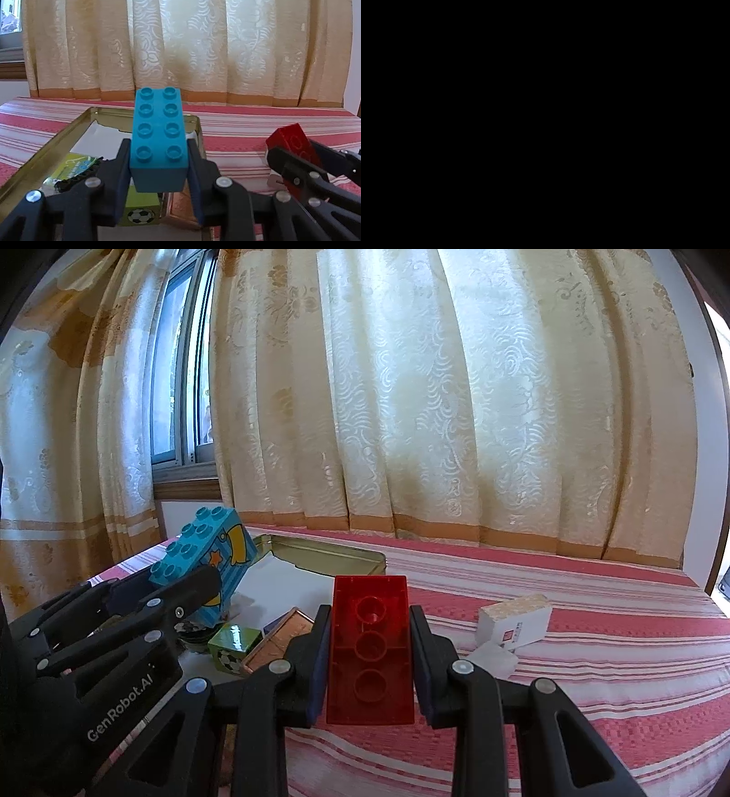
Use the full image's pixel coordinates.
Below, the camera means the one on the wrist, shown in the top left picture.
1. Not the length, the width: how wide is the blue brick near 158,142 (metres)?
The blue brick near 158,142: about 0.031 metres.
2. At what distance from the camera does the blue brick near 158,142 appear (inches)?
It's about 4.2 inches away.
